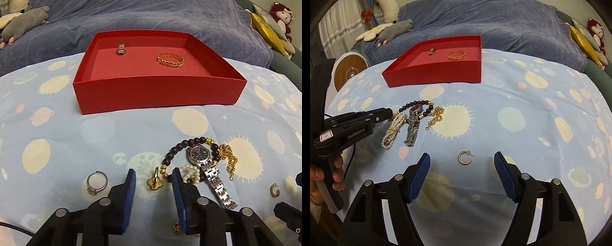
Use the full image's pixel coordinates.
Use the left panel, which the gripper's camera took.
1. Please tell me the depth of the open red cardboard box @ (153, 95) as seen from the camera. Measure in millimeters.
Somewhere near 180 mm.
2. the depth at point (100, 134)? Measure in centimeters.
16.1 cm, roughly.
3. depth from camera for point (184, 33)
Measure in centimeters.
Point (184, 33) sits about 33.4 cm away.
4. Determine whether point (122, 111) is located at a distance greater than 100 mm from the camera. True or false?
True.
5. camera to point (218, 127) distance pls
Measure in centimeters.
18.6 cm or so.
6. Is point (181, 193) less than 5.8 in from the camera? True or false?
True.
